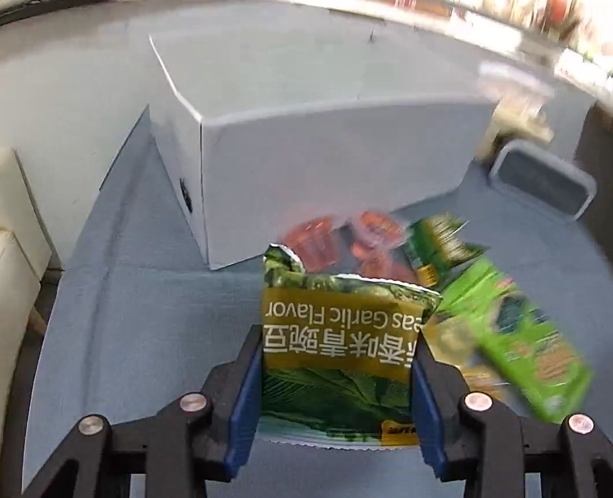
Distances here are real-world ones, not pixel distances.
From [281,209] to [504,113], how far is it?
33.5cm

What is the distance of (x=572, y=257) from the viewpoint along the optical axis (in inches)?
13.01

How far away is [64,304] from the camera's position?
0.709 feet

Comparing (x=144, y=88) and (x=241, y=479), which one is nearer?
(x=241, y=479)

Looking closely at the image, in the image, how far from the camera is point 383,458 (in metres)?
0.181

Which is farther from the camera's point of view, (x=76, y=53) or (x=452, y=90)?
(x=76, y=53)

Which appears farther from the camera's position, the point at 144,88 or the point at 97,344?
the point at 144,88

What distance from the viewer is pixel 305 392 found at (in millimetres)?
103

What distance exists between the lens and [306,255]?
25.5 centimetres

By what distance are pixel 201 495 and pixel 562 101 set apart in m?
0.826

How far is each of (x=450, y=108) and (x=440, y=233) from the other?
0.348 ft

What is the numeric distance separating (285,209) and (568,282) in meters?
0.299

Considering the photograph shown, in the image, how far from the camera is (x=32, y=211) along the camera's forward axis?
0.650 meters

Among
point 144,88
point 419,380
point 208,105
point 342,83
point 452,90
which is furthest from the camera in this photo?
point 144,88

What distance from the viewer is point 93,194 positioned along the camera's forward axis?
65.6 centimetres

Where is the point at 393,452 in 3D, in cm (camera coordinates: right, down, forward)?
(4.9, 12.2, 18.4)

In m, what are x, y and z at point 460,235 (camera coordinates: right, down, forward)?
(0.149, -0.012, 0.325)

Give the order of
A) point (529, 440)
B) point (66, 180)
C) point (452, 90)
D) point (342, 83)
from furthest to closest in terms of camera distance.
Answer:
point (66, 180)
point (342, 83)
point (452, 90)
point (529, 440)

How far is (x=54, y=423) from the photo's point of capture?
0.526 feet

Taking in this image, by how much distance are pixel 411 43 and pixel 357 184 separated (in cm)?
37.5

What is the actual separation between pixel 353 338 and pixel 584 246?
414mm

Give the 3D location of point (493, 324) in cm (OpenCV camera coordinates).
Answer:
(14.0, 5.8, 23.9)

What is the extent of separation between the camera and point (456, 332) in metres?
0.218
